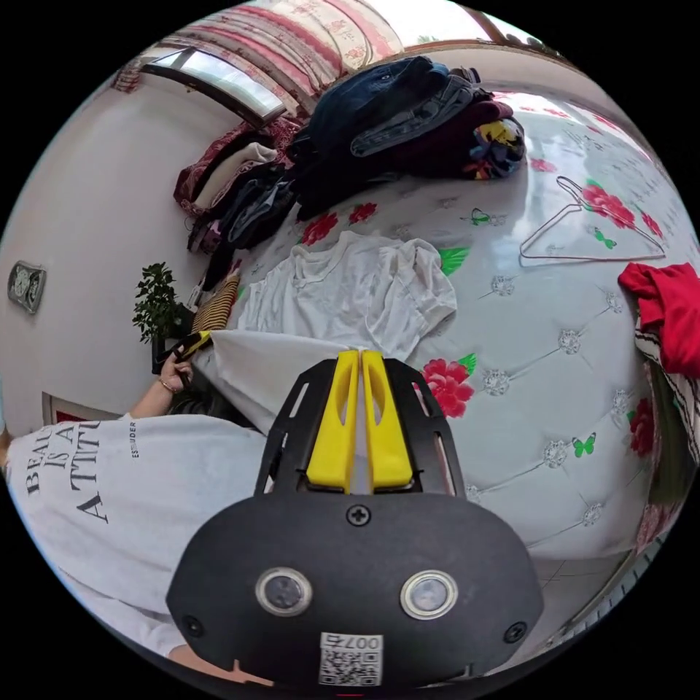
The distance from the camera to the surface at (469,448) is 18 centimetres.
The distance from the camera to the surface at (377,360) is 11 centimetres.
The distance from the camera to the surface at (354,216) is 40 centimetres.
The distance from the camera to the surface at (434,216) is 28 centimetres.
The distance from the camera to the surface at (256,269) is 61 centimetres.
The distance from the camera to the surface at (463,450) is 18 centimetres.
